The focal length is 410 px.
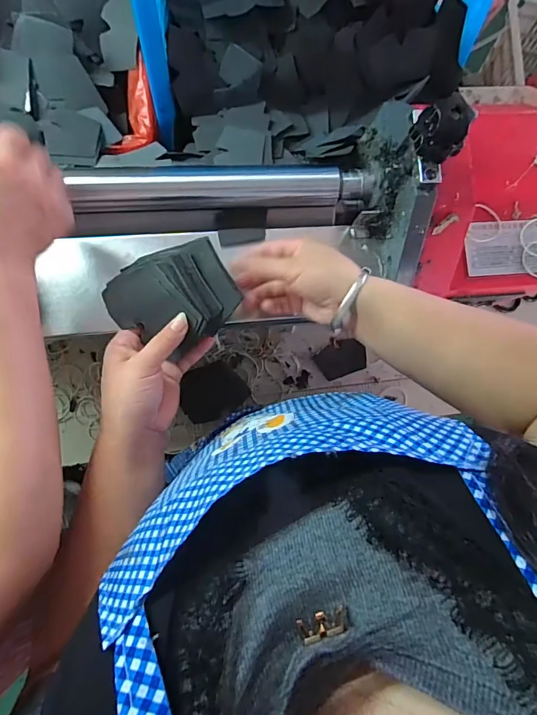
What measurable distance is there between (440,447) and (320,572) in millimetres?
93

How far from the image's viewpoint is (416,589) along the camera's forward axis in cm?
18.3

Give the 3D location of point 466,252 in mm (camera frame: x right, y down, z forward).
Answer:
(227, -121, 476)

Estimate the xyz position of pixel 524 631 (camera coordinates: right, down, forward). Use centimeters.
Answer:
(9.8, 10.5, 16.0)

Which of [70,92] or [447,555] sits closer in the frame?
[447,555]

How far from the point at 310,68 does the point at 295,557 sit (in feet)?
1.858

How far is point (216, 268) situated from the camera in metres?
0.376

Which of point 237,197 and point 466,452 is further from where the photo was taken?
point 237,197

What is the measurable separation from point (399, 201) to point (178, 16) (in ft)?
1.153

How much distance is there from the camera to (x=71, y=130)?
0.481 metres

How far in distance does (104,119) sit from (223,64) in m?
0.164

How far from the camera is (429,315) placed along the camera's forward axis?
1.161 feet

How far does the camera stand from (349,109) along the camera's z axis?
54.1 centimetres

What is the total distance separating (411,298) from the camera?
35.5 centimetres

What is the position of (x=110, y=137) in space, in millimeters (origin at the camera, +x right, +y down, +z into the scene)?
(-199, -277, 522)

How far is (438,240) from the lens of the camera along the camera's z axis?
0.429 m

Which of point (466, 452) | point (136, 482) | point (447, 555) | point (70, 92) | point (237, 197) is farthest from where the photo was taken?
point (70, 92)

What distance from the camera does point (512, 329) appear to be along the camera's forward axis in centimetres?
33.1

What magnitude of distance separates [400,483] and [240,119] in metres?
0.465

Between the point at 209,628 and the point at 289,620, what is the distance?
0.124 feet

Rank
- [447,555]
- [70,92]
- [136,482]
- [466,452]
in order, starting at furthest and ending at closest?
[70,92] > [136,482] > [466,452] > [447,555]

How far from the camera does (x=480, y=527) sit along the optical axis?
18.5cm
